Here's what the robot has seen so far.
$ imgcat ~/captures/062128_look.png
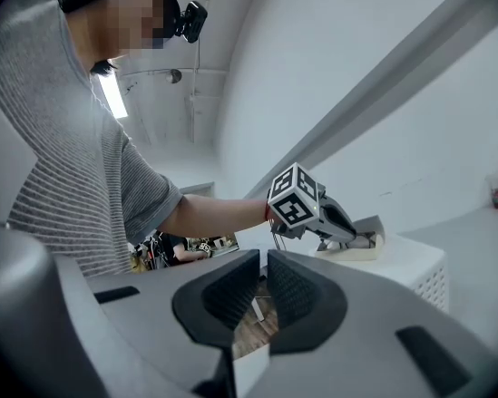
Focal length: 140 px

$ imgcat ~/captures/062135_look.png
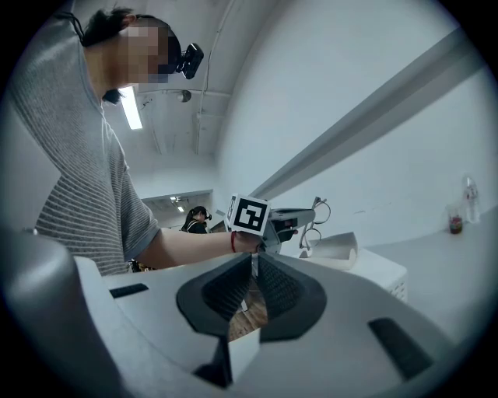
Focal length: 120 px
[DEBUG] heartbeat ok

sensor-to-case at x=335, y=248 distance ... 27 cm
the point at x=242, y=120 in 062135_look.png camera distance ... 141 cm
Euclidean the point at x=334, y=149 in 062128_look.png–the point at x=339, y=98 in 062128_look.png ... 32 cm
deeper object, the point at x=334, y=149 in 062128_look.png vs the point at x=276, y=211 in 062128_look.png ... the point at x=334, y=149 in 062128_look.png
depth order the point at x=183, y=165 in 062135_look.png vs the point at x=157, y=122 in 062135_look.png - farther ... the point at x=183, y=165 in 062135_look.png
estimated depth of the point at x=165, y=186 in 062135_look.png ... 256 cm
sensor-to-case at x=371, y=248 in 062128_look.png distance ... 21 cm
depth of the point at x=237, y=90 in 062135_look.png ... 134 cm
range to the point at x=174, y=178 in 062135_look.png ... 268 cm
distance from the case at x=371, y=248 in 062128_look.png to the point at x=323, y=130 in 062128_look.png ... 76 cm
